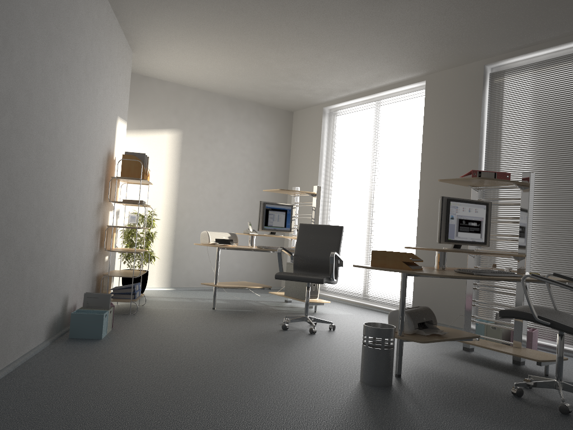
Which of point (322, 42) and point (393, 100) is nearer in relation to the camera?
point (322, 42)

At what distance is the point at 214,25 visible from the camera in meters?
5.07

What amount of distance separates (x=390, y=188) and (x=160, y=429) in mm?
5050

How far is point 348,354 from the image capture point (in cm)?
397

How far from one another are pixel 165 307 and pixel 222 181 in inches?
103

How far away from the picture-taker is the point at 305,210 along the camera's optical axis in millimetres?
7920

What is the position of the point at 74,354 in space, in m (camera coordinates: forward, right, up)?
(3.39, -1.45, -0.95)

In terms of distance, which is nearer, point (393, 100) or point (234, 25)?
point (234, 25)

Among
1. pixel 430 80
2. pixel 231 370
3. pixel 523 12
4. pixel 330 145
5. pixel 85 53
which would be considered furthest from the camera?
pixel 330 145

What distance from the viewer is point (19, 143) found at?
2878 mm

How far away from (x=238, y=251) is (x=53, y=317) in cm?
421

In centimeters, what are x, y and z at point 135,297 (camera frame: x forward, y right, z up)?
(516, -157, -86)

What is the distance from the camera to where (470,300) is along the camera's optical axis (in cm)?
440

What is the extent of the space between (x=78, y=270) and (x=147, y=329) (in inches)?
31.3

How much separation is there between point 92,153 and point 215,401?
2.79 m

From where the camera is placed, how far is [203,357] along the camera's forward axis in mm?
3551

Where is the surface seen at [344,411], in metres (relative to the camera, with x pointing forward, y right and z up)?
(2.66, 0.31, -1.05)

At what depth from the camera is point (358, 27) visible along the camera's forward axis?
4.86 metres

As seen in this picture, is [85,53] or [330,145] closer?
[85,53]

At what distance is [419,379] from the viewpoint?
338 cm

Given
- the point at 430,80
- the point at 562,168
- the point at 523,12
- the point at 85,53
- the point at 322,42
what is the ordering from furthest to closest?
1. the point at 430,80
2. the point at 322,42
3. the point at 562,168
4. the point at 523,12
5. the point at 85,53

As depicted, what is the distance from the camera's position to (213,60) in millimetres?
6112

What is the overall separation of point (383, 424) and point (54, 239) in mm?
2609
